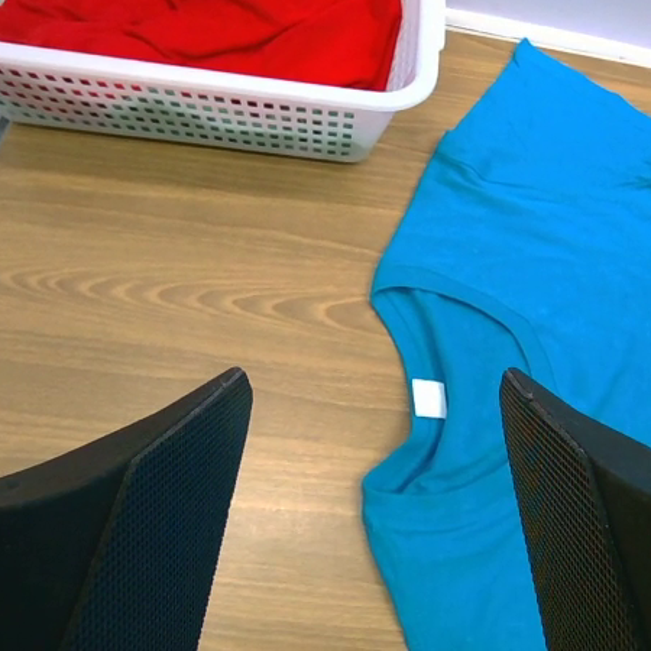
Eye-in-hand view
If this photo were printed as a transparency, would the tag seen at (428, 394) appear on the left or right when viewed face-up? Right
Were the basket seen at (36, 86) exchanged with an item placed at the very middle of the picture, in which direction, left or right, would the basket seen at (36, 86) be carried? Right
